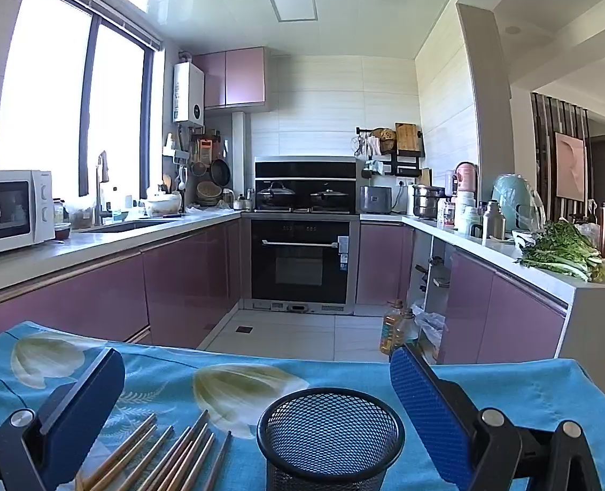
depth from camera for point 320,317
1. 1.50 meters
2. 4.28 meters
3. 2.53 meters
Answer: 3
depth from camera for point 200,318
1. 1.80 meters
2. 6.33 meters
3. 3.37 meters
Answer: 1
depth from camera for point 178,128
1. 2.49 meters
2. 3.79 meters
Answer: 1
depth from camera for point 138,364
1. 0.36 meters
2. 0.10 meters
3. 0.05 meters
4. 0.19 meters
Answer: 1
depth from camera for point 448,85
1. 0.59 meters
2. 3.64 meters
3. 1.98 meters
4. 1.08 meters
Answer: 3
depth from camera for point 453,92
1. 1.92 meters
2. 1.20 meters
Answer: 1
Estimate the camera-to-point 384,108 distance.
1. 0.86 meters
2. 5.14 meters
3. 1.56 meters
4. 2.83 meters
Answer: 4
